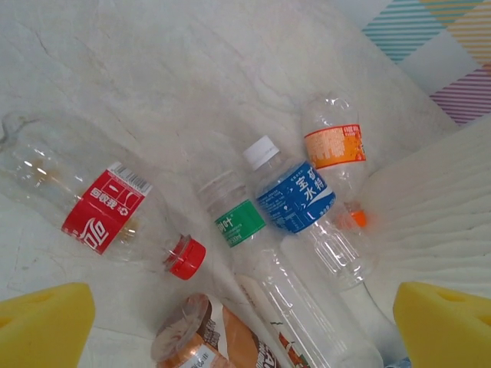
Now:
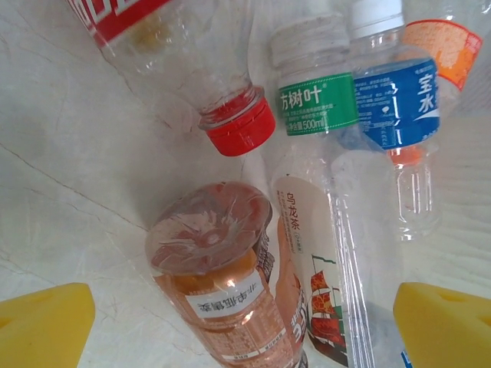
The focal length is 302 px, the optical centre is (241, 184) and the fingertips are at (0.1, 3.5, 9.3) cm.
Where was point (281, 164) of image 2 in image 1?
[233, 266]
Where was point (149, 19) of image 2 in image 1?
[115, 238]
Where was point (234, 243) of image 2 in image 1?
[190, 332]
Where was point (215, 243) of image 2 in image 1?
[183, 335]
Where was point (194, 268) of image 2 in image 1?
[168, 354]
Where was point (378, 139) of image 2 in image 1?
[292, 226]
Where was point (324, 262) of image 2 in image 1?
[277, 325]
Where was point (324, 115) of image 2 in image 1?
[239, 231]
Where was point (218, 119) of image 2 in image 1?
[170, 262]
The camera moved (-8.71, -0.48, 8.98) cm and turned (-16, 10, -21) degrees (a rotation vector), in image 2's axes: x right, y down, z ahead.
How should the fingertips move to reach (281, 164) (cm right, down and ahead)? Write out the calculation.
Match in image 1: (233, 266)
Lens distortion: small
Without the rotation = (233, 266) rotated by (16, -10, 21) degrees = (168, 165)
Parallax in x = 168 − 281 = -113 px
Pixels from centre = 168 − 241 = -73 px
Depth = (focal length × move right − pixels from centre × move ahead) ÷ parallax = (302 × (-8.71) − (-73) × 8.98) ÷ (-113) = (-2630.42 − (-655.54)) ÷ (-113) = -1974.88 ÷ (-113) = 17.5 cm
Right of the camera = (x − centre x) × depth ÷ focal length = (281 − 241) × 17.5 ÷ 302 = 2.3 cm
Down from the camera = (y − centre y) × depth ÷ focal length = (164 − 184) × 17.5 ÷ 302 = -1.2 cm
Offset = (right, down, depth) − fingertips = (2.3, -1.2, 17.5) − (0.1, 3.5, 9.3) = (2.2, -4.7, 8.2) cm
Between the fingers? no
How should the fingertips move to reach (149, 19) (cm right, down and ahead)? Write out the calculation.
Match in image 1: (115, 238)
Lens distortion: small
Without the rotation = (115, 238) rotated by (16, -10, 21) degrees = (50, 91)
Parallax in x = 50 − 149 = -99 px
Pixels from centre = 50 − 241 = -191 px
Depth = (focal length × move right − pixels from centre × move ahead) ÷ parallax = (302 × (-8.71) − (-191) × 8.98) ÷ (-99) = (-2630.42 − (-1715.18)) ÷ (-99) = -915.24 ÷ (-99) = 9.2 cm
Right of the camera = (x − centre x) × depth ÷ focal length = (149 − 241) × 9.2 ÷ 302 = -2.8 cm
Down from the camera = (y − centre y) × depth ÷ focal length = (19 − 184) × 9.2 ÷ 302 = -5.0 cm
Offset = (right, down, depth) − fingertips = (-2.8, -5.0, 9.2) − (0.1, 3.5, 9.3) = (-2.9, -8.5, -0.1) cm
Between the fingers? no
